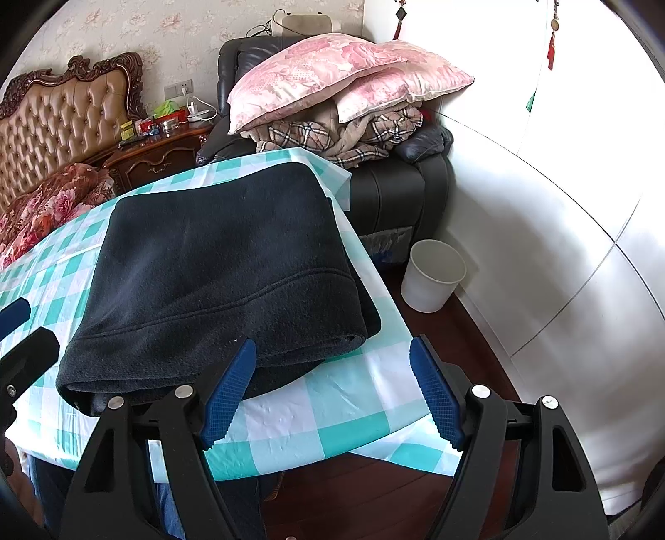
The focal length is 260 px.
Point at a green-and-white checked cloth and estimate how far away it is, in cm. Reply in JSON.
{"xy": [361, 396], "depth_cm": 20.2}
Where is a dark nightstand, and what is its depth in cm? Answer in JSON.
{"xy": [160, 156], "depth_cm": 88.3}
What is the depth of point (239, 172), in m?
0.480
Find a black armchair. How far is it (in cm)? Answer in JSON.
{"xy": [398, 199], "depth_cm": 82.7}
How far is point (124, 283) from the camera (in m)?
0.203
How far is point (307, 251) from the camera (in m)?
0.200
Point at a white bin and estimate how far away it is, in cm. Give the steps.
Location: (447, 263)
Opposite edges: (407, 303), (450, 245)
Apparent size = sqrt((450 - 407)^2 + (303 - 245)^2) = 72 px
Real size ≈ 29.6 cm
Distance = focal length * real size / apparent size = 260 * 29.6 / 72 = 106.9 cm
